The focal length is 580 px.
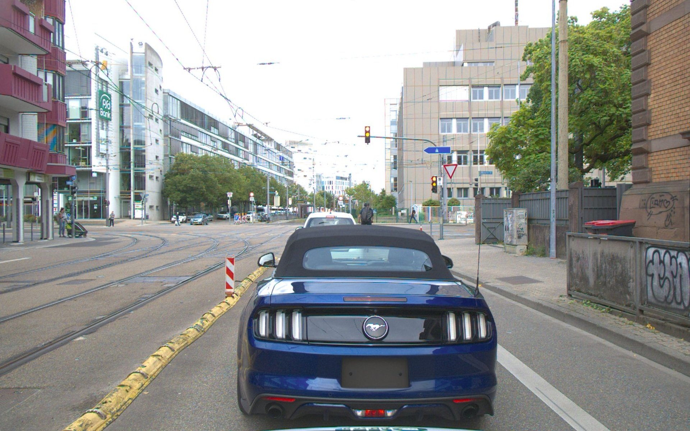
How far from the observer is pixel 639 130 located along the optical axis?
12359 millimetres

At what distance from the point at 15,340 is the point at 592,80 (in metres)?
24.5

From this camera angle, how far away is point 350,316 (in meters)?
3.70

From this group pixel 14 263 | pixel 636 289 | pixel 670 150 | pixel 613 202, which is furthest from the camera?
pixel 14 263

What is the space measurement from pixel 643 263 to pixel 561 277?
16.1 feet

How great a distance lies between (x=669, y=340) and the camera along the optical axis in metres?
6.51

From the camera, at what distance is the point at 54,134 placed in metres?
31.6

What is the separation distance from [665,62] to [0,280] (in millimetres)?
15005

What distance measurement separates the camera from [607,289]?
8.49 meters

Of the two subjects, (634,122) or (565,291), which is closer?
(565,291)

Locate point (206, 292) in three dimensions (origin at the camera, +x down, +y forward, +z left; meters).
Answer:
(1.44, 10.86, 2.70)

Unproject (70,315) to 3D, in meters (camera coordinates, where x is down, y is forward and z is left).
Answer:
(1.47, 8.63, 4.17)

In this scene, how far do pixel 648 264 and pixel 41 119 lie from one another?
3157 centimetres

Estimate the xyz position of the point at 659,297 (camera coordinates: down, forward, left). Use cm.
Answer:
(101, 726, -386)

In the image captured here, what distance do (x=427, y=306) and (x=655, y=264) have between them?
497cm

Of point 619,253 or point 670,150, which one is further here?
point 670,150

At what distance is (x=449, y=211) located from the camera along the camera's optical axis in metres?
69.1

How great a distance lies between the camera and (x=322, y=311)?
3.63m

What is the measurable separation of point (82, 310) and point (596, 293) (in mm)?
7927

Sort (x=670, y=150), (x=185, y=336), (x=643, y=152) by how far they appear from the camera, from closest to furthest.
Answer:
(x=185, y=336), (x=670, y=150), (x=643, y=152)

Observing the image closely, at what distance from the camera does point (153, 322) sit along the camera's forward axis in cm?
798

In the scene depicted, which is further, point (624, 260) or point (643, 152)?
point (643, 152)

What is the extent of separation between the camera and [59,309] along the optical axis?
913cm
